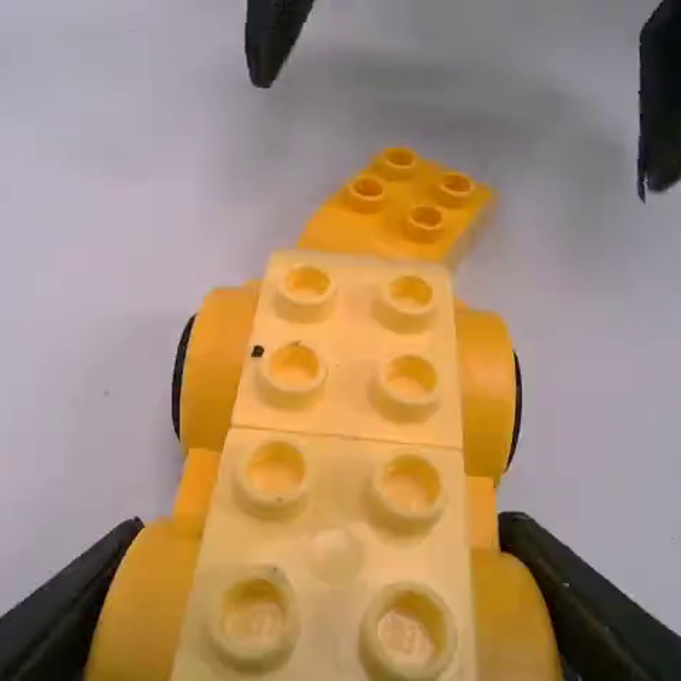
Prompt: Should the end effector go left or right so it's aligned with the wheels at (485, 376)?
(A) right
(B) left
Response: A

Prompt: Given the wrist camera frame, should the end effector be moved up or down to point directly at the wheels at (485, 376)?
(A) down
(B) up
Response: B

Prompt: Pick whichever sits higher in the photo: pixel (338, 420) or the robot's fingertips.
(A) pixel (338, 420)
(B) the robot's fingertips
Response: A

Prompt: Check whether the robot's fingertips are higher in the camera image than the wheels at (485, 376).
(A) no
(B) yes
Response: A

